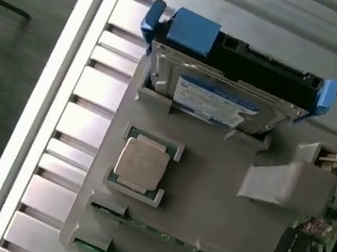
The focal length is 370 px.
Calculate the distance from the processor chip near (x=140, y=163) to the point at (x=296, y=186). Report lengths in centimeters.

15.9 cm

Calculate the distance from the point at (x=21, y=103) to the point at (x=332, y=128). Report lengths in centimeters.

106.4 cm

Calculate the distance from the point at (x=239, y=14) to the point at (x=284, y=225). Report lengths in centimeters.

21.5 cm

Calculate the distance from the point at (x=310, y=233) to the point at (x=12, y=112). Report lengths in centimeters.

111.1 cm

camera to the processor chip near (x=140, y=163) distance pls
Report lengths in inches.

13.5 in

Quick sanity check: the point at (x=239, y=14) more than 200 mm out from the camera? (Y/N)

Y

